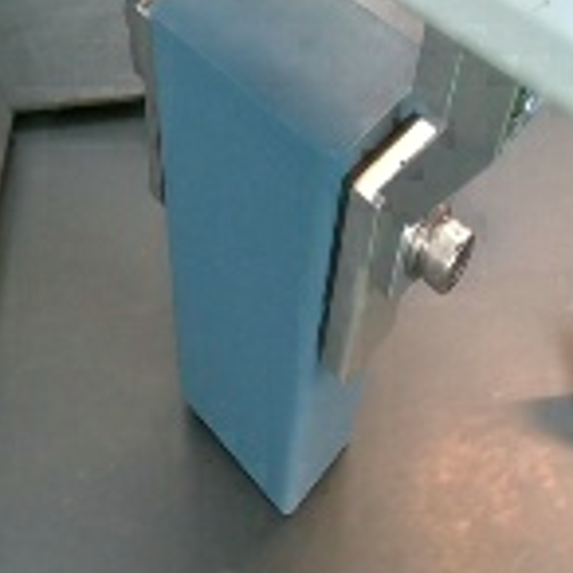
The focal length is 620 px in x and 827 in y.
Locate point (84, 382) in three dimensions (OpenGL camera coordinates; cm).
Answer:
(-7.0, -2.5, -20.5)

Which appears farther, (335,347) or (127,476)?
(127,476)

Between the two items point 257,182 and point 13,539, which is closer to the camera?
point 257,182

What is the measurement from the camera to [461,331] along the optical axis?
0.731 feet

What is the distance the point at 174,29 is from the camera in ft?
0.407

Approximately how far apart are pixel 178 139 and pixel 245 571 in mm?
93

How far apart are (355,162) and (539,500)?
11.8 cm

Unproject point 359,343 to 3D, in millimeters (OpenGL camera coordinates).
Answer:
(15, -9, -131)

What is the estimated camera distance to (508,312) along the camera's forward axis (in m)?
0.229

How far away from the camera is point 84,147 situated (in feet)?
0.908

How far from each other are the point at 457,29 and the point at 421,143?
0.038 meters

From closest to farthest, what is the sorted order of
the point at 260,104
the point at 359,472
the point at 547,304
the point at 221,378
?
the point at 260,104
the point at 221,378
the point at 359,472
the point at 547,304

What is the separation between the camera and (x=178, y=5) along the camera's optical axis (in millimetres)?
128

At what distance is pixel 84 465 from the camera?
0.187m

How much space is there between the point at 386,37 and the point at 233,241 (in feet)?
0.144

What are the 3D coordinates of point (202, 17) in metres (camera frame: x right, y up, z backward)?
(-0.017, 0.040, -0.127)

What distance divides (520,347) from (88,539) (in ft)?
0.498

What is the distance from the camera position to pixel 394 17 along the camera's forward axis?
29.7 cm

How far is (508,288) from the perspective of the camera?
9.26 inches

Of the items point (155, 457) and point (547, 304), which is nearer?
point (155, 457)

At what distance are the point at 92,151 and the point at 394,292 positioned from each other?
19.6cm

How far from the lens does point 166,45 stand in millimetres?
126

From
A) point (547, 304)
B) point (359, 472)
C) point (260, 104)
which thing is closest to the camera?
point (260, 104)
